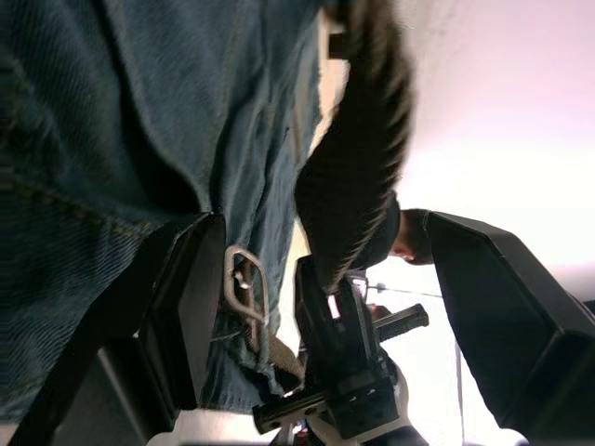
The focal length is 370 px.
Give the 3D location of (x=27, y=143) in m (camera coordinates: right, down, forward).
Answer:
(-0.058, -0.017, 0.079)

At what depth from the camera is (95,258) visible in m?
0.100

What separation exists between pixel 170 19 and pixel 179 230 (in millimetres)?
88

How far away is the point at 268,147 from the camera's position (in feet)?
0.874

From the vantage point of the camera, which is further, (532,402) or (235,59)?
(235,59)

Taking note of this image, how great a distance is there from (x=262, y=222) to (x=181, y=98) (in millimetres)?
138

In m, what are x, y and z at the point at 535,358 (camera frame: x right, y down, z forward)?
(0.041, 0.023, 0.062)

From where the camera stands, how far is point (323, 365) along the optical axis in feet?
0.652

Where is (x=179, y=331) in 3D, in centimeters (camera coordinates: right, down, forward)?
(-2.0, 1.9, 6.3)

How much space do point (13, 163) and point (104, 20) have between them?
4.5cm

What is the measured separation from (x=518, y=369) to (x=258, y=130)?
8.14 inches

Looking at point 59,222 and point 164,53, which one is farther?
point 164,53

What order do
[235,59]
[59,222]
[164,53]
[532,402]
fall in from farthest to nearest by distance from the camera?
1. [235,59]
2. [164,53]
3. [59,222]
4. [532,402]

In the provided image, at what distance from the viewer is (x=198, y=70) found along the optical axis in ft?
0.502

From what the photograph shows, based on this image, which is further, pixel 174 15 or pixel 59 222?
pixel 174 15

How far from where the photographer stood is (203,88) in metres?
0.160

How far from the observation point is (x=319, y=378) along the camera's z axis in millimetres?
204

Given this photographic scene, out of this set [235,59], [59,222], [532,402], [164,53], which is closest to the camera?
[532,402]

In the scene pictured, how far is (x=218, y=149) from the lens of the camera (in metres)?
0.191

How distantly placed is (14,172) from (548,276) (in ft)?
0.361

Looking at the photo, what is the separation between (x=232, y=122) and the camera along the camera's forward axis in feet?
0.649

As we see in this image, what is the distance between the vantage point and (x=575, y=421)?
6.1 cm

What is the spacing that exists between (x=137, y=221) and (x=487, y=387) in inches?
4.00
